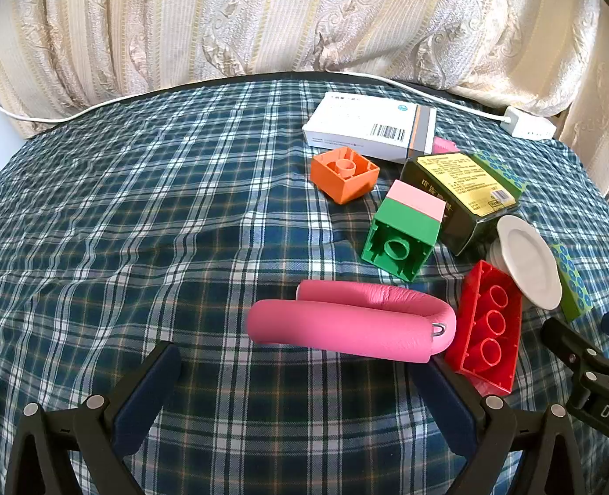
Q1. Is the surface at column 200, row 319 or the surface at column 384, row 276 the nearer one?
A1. The surface at column 200, row 319.

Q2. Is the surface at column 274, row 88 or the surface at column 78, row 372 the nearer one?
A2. The surface at column 78, row 372.

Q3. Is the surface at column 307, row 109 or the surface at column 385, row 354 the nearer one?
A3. The surface at column 385, row 354.

